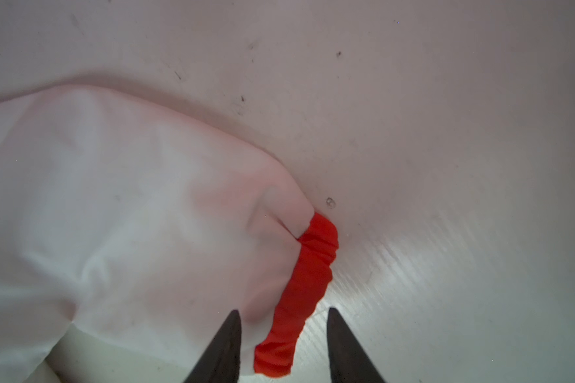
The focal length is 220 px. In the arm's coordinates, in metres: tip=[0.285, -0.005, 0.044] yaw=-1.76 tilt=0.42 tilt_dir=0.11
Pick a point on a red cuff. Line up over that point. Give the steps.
Red cuff: at (304, 282)
Spot straight below the gripper: (294, 298)
Error right in the picture ≈ 0.005 m
Error up in the picture ≈ 0.007 m
Picture right, in the arm's axes = (cos(yaw), sin(yaw)) = (cos(-1.76), sin(-1.76)) = (-0.188, -0.982)
Picture up, in the arm's axes = (-sin(yaw), cos(yaw)) = (0.982, -0.188)
Move = error right * picture right + error up * picture up = 0.005 * (-0.188, -0.982) + 0.007 * (0.982, -0.188) = (0.006, -0.006) m
New position = tip + move = (0.285, -0.005) + (0.006, -0.006) = (0.291, -0.011) m
Length of the move = sqrt(0.006^2 + (-0.006)^2) = 0.008 m
Lined up before the move (within 0.02 m)? 0.008 < 0.02, so yes
